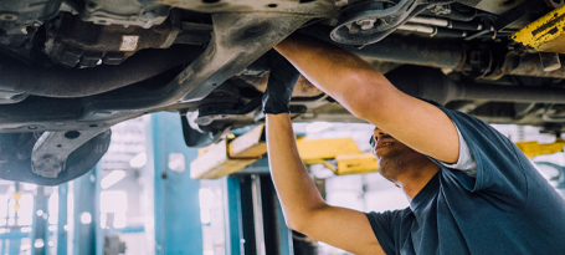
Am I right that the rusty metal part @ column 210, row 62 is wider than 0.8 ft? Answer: No
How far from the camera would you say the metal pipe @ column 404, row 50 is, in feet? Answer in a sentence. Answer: From where the picture was taken, the metal pipe @ column 404, row 50 is about 6 ft away.
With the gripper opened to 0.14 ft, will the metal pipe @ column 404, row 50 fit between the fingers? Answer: No
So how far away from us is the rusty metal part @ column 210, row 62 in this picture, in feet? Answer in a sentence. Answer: The depth of the rusty metal part @ column 210, row 62 is 5 ft.
